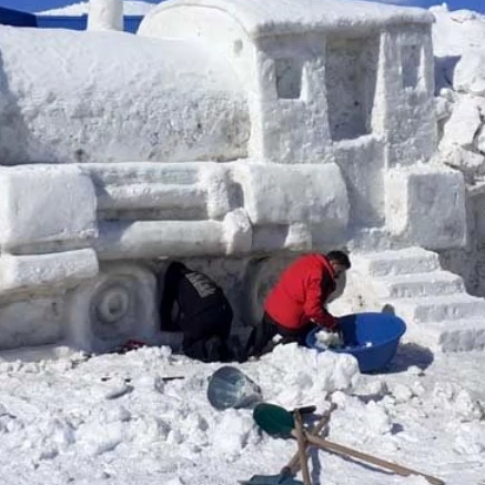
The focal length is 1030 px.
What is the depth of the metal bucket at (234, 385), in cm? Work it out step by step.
Edge pixels: (206, 391), (261, 391)
Real size ≈ 24.0 cm
Apparent size = 261 - 206 = 55 px
Depth = focal length × real size / apparent size = 1030 × 24.0 / 55 = 449.5 cm
